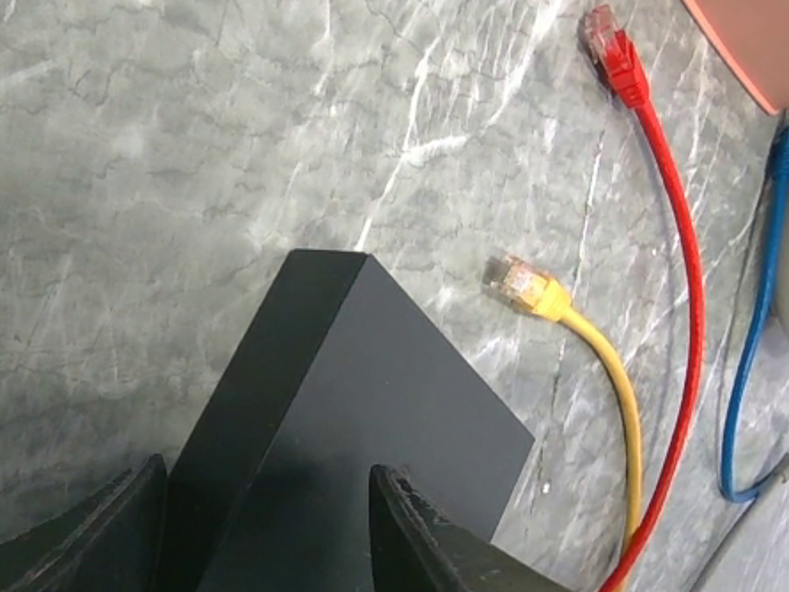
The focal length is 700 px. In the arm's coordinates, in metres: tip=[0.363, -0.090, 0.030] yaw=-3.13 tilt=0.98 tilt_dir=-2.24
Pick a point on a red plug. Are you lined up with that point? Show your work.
Red plug: at (610, 46)
Going straight down, the gripper lands at: (264, 478)
Error right in the picture ≈ 0.165 m
Error up in the picture ≈ 0.123 m
Picture right, in the arm's axes = (cos(yaw), sin(yaw)) = (cos(-3.13), sin(-3.13)) = (-1.000, -0.012)
Picture up, in the arm's axes = (-sin(yaw), cos(yaw)) = (0.012, -1.000)
Move = error right × picture right + error up × picture up = 0.165 × (-1.000, -0.012) + 0.123 × (0.012, -1.000) = (-0.164, -0.125) m
Goal = tip + move = (0.363, -0.090) + (-0.164, -0.125) = (0.199, -0.215) m
Distance to move = √((-0.164)² + (-0.125)²) = 0.206 m
Lined up (within 0.02 m)? 0.206 ≥ 0.02, so no
